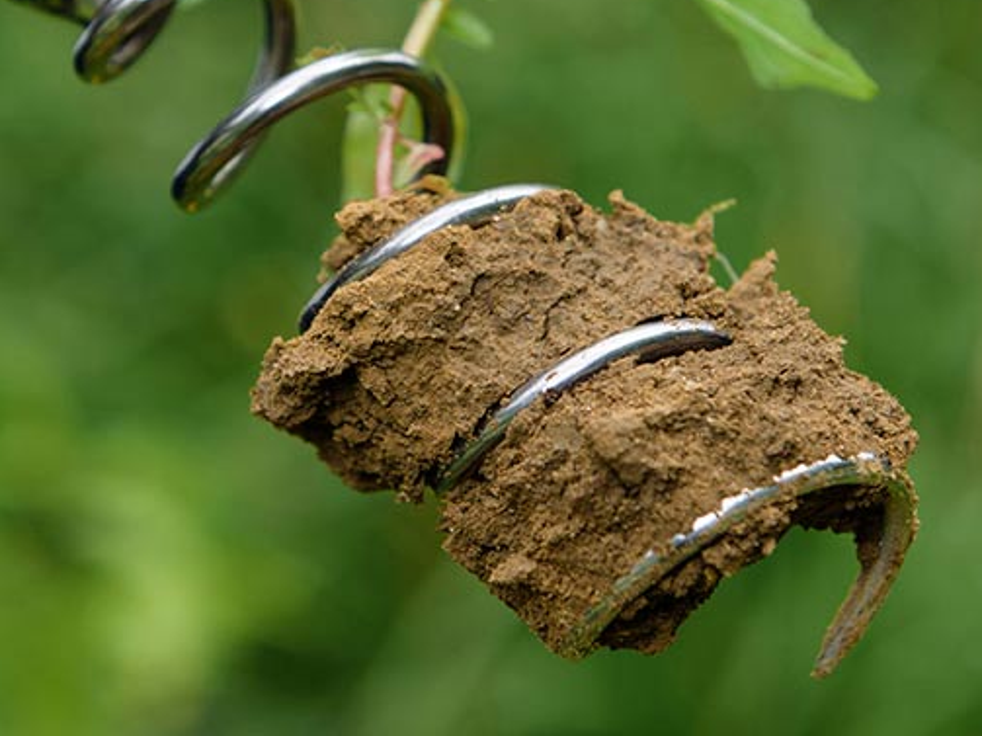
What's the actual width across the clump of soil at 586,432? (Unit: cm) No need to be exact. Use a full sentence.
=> Edge to edge, the clump of soil at 586,432 spans 4 centimeters.
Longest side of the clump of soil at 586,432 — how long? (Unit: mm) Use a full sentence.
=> The object referred to as the clump of soil at 586,432 is roughly 63 millimeters long.
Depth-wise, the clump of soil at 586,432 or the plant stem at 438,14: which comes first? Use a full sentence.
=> Looking at the clump of soil at 586,432 and the plant stem at 438,14, the camera sits closer to the clump of soil.
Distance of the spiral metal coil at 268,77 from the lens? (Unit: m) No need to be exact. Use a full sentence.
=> From the lens, the spiral metal coil at 268,77 is about 0.32 meters away.
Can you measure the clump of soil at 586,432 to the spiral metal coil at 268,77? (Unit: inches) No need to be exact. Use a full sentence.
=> In the real scene, the clump of soil at 586,432 and the spiral metal coil at 268,77 are separated by 3 inches, point to point.
